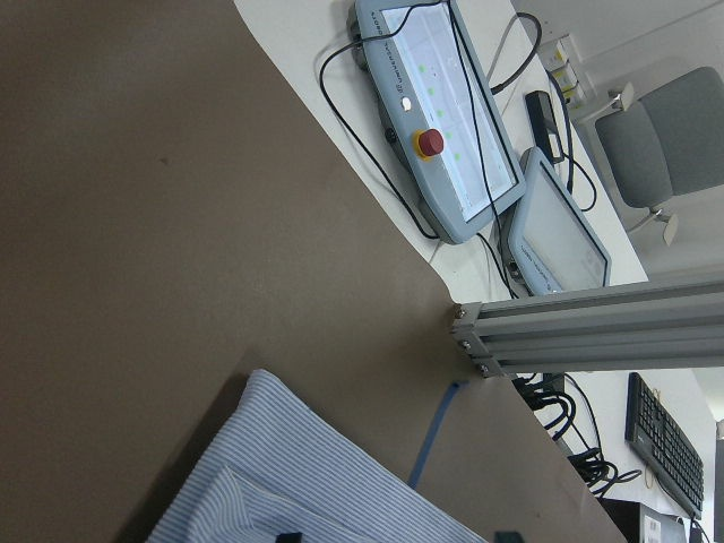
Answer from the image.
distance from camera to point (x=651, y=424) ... 103 centimetres.
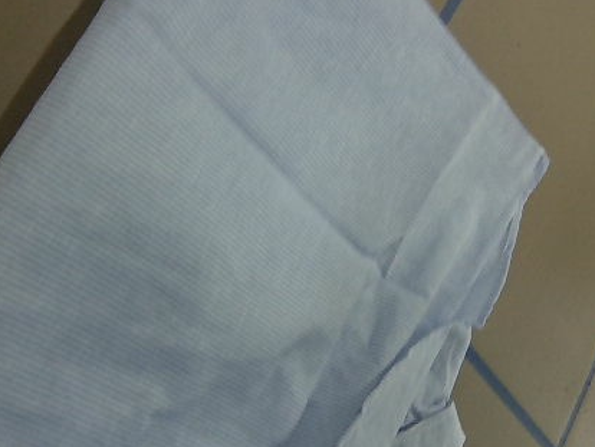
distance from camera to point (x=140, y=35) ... 29 centimetres.
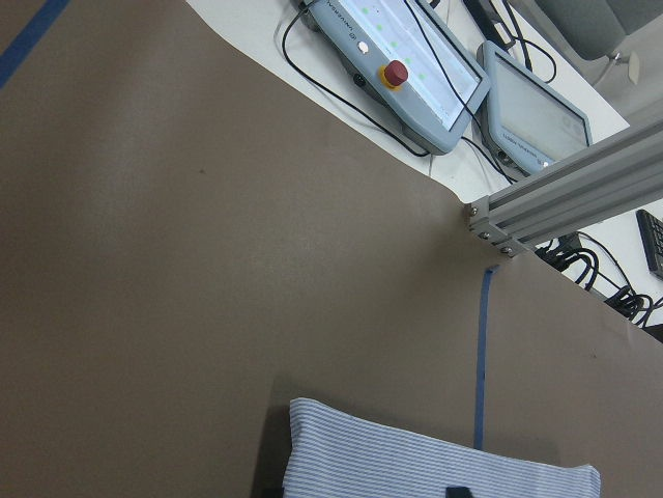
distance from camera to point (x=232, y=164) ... 33 centimetres.
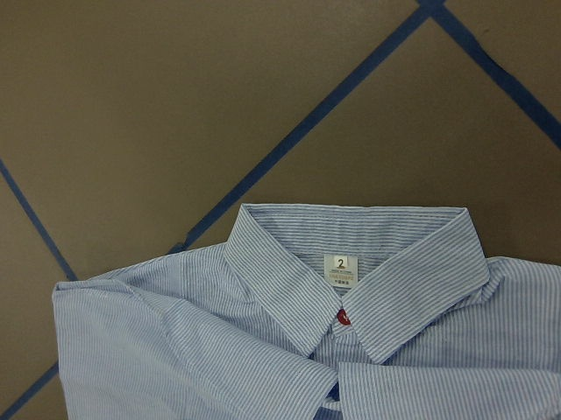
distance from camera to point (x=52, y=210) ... 41 centimetres.
